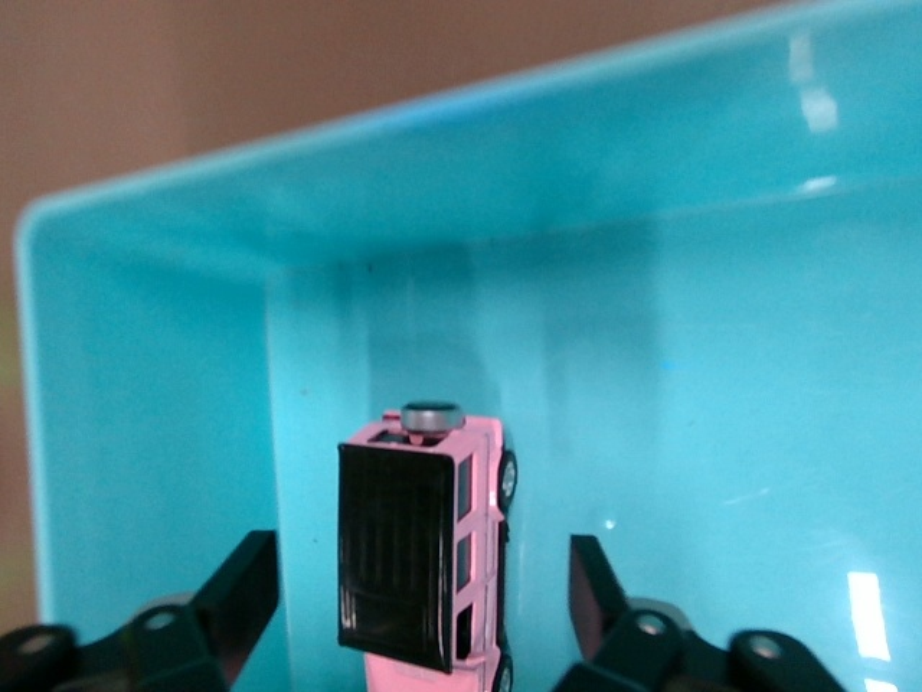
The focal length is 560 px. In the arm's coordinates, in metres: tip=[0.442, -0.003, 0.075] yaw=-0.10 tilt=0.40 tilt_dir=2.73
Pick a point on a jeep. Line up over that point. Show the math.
Jeep: pixel (427, 564)
Going straight down, the gripper lands at: (437, 543)
Error right in the picture ≈ -0.003 m
Error up in the picture ≈ -0.006 m
Picture right, in the arm's axes = (cos(yaw), sin(yaw)) = (cos(-0.10), sin(-0.10)) = (0.995, -0.100)
Picture up, in the arm's axes = (-sin(yaw), cos(yaw)) = (0.100, 0.995)
Move = error right × picture right + error up × picture up = -0.003 × (0.995, -0.100) + (-0.006) × (0.100, 0.995) = (-0.004, -0.006) m
Goal = tip + move = (0.442, -0.003) + (-0.004, -0.006) = (0.438, -0.009) m
Length of the move = √((-0.004)² + (-0.006)²) = 0.007 m
Already lined up (within 0.02 m)? 0.007 < 0.02, so yes
